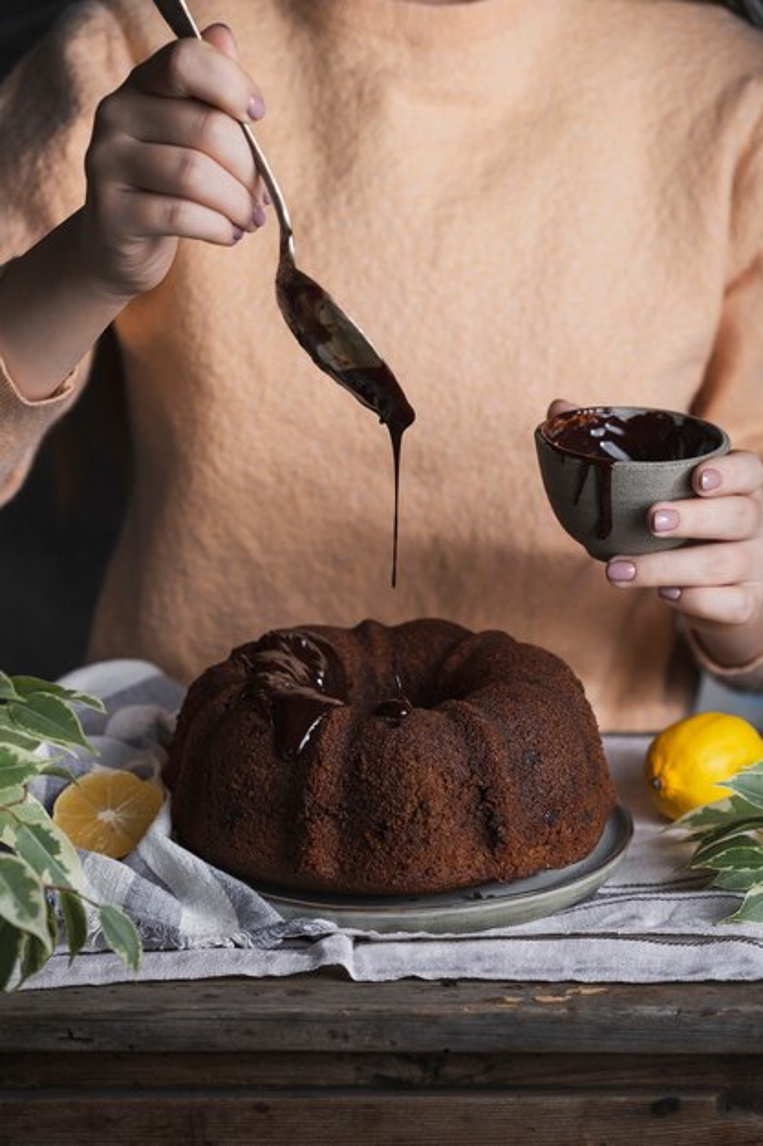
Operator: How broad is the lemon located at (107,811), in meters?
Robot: 0.06 metres
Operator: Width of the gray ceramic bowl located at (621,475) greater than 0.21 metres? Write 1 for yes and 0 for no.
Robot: 0
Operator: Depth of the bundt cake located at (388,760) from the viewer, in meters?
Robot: 1.21 metres
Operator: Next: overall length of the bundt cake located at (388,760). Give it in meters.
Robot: 0.21 metres
